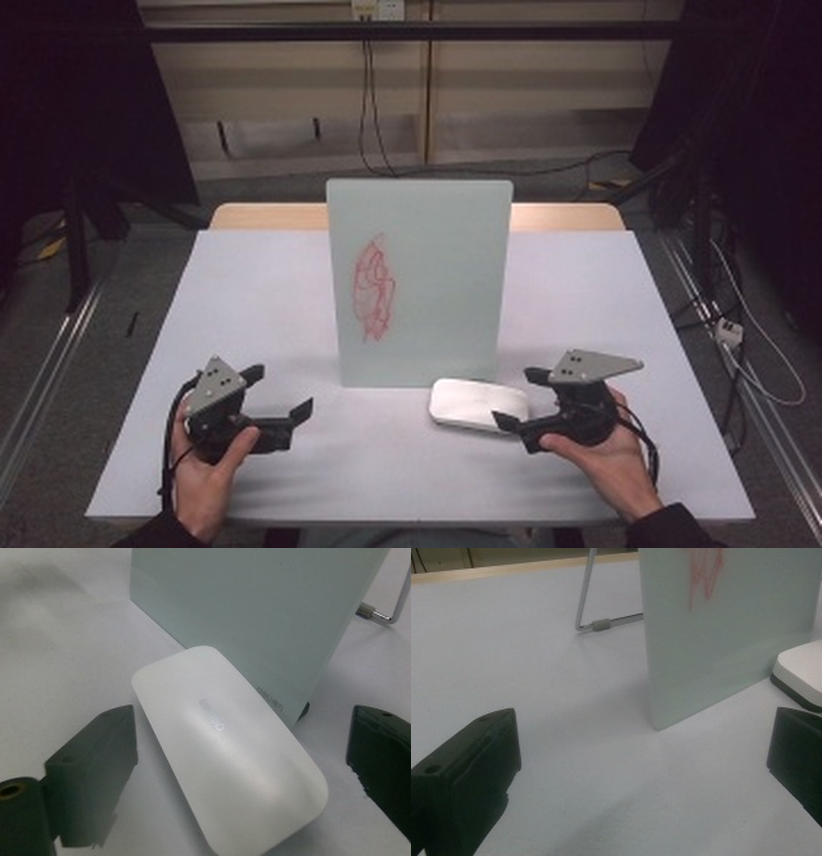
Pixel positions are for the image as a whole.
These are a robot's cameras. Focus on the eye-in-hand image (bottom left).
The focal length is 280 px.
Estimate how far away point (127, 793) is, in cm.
15.4
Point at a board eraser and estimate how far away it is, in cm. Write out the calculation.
Location: (225, 746)
Edges: (174, 775), (281, 721)
Apparent span = √((281 − 174)² + (775 − 721)²) = 120 px
True span ≈ 5.8 cm
Distance from the camera = focal length × true span / apparent span = 280 × 5.8 / 120 = 13.5 cm
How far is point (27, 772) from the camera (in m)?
0.168
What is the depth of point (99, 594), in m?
0.290
